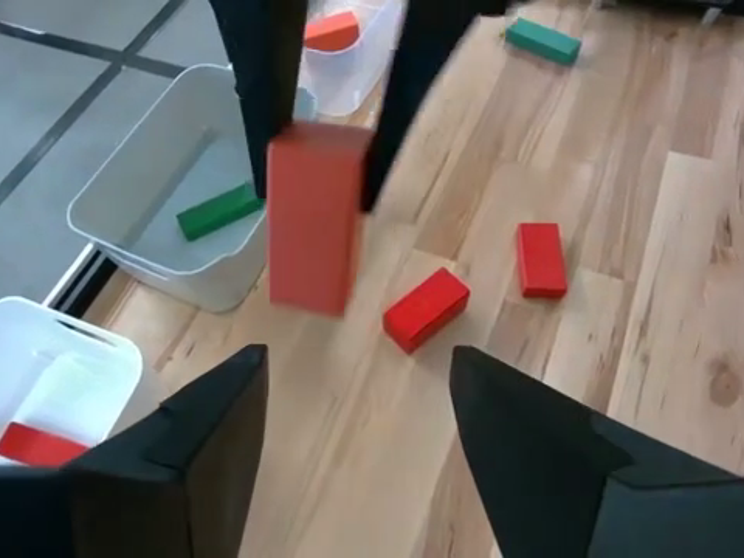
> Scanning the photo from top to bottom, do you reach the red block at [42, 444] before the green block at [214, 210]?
no
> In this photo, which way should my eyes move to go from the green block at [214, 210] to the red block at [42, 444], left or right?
left
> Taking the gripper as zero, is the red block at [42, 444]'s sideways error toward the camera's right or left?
left
